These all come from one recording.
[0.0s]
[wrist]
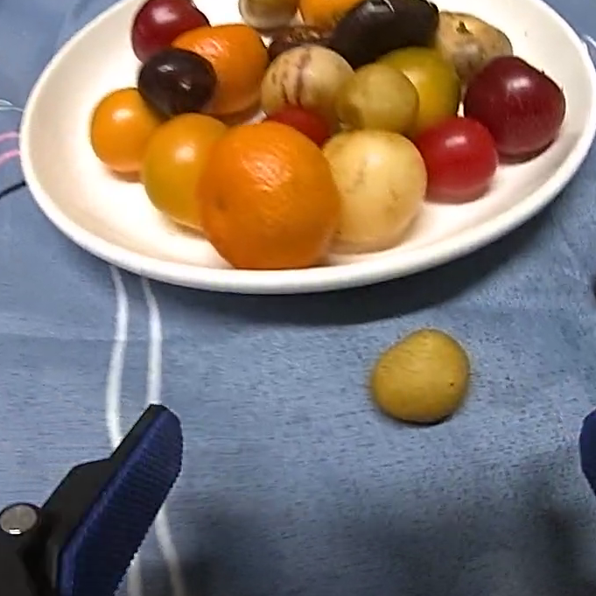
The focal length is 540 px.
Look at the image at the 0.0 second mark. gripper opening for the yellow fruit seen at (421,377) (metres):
0.026
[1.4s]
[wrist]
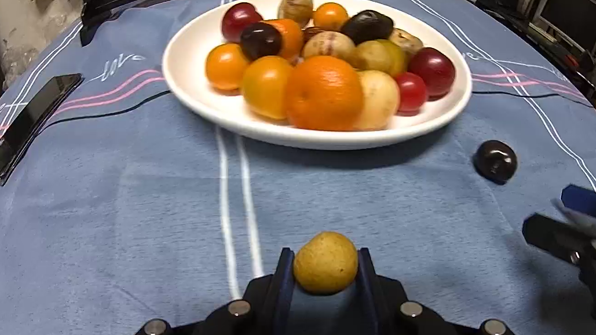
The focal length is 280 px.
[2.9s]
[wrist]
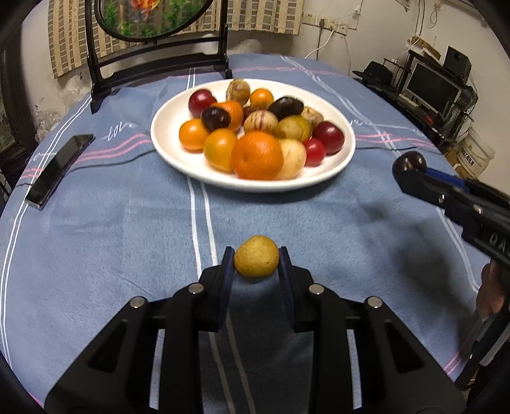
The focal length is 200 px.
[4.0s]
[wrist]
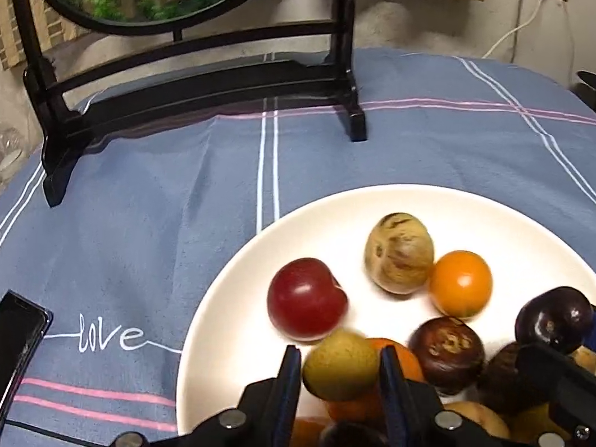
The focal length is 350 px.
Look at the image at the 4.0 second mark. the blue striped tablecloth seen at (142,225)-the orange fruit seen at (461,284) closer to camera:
orange fruit
